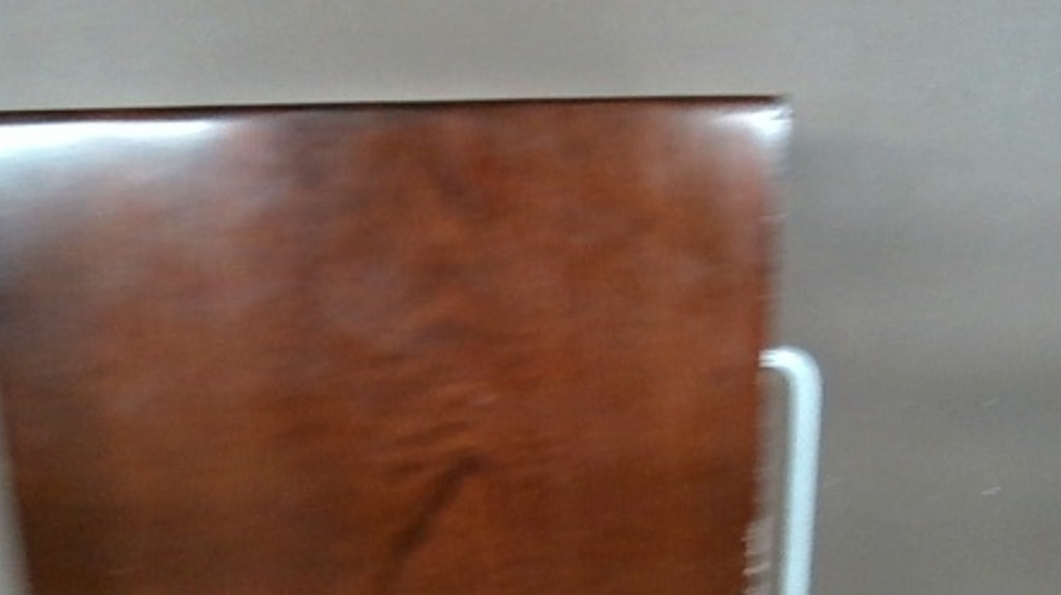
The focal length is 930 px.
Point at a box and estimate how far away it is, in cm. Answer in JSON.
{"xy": [385, 497], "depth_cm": 31.4}
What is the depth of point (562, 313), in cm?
30.1
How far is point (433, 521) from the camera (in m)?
0.317
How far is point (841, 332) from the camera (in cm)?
52.4
